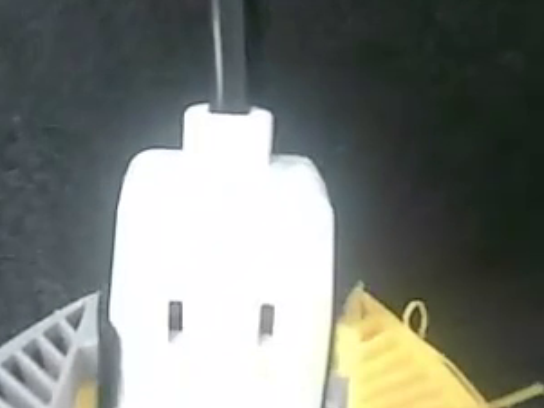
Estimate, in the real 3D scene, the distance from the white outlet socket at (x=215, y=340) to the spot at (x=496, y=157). The straight-line distance between the white outlet socket at (x=215, y=340) and the spot at (x=496, y=157) is 5.0 cm.
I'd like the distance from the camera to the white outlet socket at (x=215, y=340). In camera coordinates, the white outlet socket at (x=215, y=340) has a depth of 11.8 cm.
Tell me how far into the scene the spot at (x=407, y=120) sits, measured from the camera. The spot at (x=407, y=120) is at a depth of 12.5 cm.
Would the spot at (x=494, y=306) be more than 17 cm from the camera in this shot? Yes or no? No.
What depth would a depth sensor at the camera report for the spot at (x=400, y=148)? In this image, the depth of the spot at (x=400, y=148) is roughly 12.7 cm.
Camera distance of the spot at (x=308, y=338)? Looking through the camera, the spot at (x=308, y=338) is about 11.8 cm away.
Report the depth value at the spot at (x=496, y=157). The estimated depth of the spot at (x=496, y=157) from the camera is 12.6 cm.
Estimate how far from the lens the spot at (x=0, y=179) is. From where the picture was taken, the spot at (x=0, y=179) is about 12.6 cm away.
